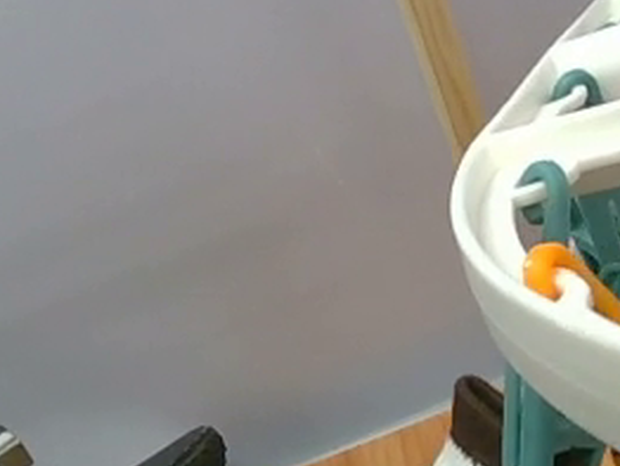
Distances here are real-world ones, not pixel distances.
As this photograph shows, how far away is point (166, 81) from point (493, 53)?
21.9cm

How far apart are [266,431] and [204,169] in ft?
0.838

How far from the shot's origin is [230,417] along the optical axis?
0.778 m

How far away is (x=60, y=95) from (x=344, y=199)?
20.3 centimetres

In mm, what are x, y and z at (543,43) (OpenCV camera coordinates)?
(162, -131, 634)

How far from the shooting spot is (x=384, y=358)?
2.513 ft

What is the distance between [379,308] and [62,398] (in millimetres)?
259

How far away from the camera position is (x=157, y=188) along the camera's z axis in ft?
2.159

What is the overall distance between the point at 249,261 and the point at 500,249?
1.894ft

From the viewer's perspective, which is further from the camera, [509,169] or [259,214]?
[259,214]

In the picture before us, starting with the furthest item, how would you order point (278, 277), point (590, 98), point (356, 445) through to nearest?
point (356, 445) > point (278, 277) > point (590, 98)

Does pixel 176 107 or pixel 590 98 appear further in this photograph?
pixel 176 107

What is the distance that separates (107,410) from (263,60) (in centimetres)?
31.9

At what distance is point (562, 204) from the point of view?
13.5 centimetres

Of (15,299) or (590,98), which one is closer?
(590,98)

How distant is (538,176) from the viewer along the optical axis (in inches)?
5.44

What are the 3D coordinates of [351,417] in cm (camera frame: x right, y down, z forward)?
(3.7, 16.2, 79.5)

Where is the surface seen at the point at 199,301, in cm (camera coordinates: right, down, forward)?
(-8.1, 5.3, 71.2)

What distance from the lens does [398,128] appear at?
658mm

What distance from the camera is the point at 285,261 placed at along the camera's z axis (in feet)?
2.307

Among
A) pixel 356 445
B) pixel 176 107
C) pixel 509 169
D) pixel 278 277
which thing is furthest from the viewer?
pixel 356 445

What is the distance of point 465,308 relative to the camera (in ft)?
2.459

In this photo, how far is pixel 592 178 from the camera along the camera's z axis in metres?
0.138
